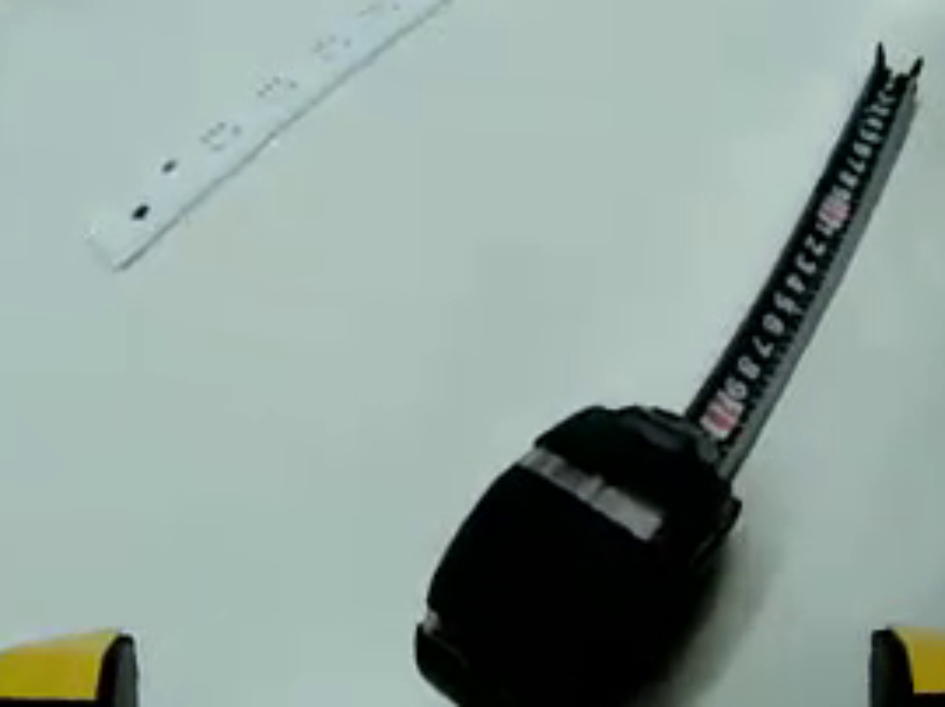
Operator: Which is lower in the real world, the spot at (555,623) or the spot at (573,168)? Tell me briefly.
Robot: It's the spot at (573,168).
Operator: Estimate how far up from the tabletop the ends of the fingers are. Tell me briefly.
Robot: The drop is 7.3 cm.
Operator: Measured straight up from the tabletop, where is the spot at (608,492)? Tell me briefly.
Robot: It's 8.0 cm up.
